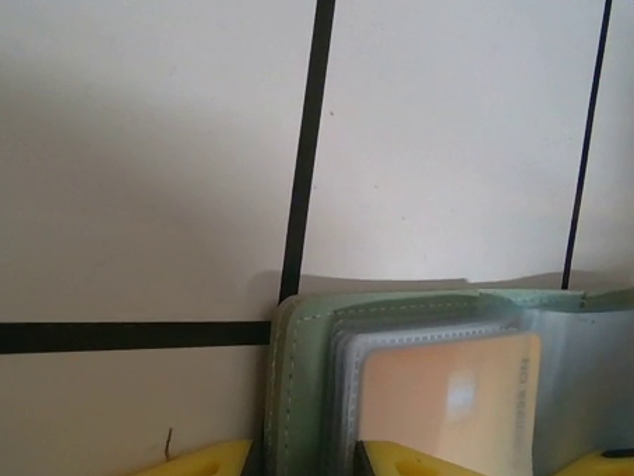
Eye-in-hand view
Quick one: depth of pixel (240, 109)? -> 3.4 in.
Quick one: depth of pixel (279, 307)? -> 3.7 in.
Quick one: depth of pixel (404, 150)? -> 4.3 in.
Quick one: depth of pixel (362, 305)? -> 3.9 in.
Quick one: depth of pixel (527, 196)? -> 5.6 in.
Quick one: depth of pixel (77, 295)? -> 2.8 in.
